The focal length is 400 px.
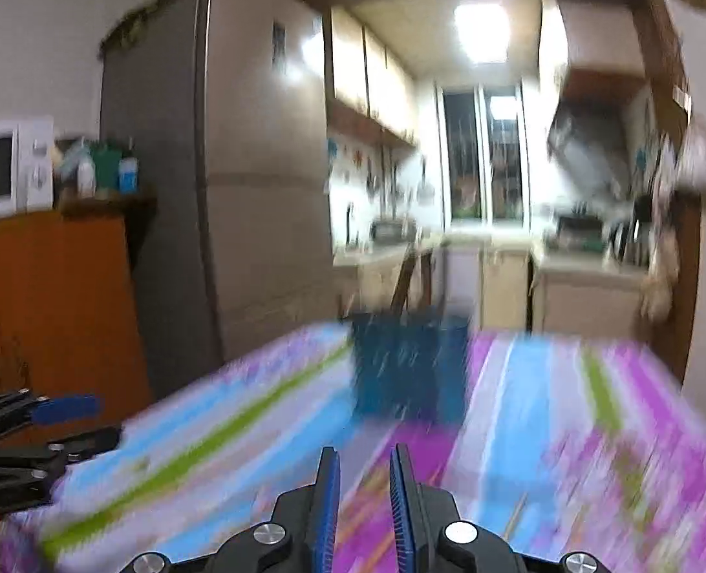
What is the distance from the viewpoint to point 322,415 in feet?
1.620

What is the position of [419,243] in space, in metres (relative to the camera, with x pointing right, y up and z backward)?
(0.510, 0.343, -3.070)

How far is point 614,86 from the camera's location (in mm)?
1388

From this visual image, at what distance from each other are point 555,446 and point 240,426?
0.383 metres

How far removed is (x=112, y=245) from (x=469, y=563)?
1075 mm

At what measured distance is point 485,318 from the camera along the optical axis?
3017mm

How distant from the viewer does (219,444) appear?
1.413ft

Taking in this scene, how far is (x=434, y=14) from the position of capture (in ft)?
6.742

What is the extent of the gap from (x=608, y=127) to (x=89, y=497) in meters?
2.478

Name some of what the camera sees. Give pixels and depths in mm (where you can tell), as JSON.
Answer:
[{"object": "orange cabinet", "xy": [15, 300]}, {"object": "tall fridge", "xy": [247, 170], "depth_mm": 1004}]

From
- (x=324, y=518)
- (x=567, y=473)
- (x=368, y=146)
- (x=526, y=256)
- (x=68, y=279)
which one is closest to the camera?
(x=324, y=518)

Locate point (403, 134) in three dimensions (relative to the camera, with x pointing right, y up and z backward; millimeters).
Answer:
(379, 1191, -2916)

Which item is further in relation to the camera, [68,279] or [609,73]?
[609,73]

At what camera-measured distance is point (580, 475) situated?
30.9 centimetres

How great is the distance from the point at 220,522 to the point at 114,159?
95.8 cm

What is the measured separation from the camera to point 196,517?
29.6 cm

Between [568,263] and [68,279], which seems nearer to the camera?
[68,279]

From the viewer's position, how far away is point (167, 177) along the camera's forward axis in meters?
0.972
